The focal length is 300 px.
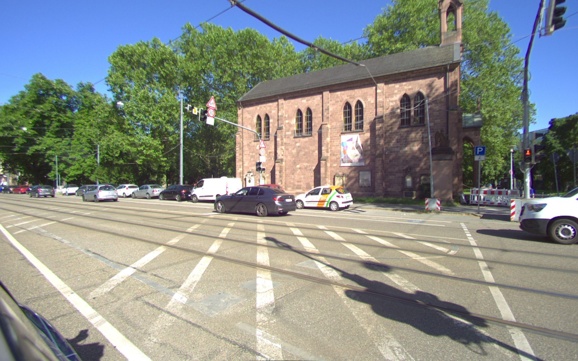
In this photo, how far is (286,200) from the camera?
1321 centimetres

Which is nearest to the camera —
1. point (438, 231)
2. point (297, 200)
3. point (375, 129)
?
point (438, 231)

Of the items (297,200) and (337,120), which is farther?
(337,120)

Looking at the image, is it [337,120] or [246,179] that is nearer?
[337,120]

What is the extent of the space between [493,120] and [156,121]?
39601mm

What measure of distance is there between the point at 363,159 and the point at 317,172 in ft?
13.6

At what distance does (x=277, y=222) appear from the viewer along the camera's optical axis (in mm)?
12429

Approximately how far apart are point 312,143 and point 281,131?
319cm

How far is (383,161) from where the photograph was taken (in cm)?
2294

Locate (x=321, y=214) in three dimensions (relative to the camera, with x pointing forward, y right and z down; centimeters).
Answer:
(1620, 202, 187)

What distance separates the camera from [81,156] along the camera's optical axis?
53285 mm

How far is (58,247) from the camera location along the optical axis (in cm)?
728

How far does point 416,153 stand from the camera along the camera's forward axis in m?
22.2

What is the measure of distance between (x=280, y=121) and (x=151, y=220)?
17510 mm

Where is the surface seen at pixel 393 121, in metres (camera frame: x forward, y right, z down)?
(23.04, 8.36, -4.35)

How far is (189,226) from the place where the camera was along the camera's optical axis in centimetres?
1099

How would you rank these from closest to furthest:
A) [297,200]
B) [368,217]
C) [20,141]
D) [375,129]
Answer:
1. [297,200]
2. [368,217]
3. [375,129]
4. [20,141]

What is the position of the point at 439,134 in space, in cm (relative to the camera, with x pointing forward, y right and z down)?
(1912, 987, -277)

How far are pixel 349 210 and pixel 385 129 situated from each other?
851cm

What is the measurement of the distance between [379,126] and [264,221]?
47.6ft

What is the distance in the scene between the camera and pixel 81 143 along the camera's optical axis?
53.5 m

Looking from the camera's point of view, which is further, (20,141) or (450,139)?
(20,141)

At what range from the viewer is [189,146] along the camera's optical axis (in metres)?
46.7
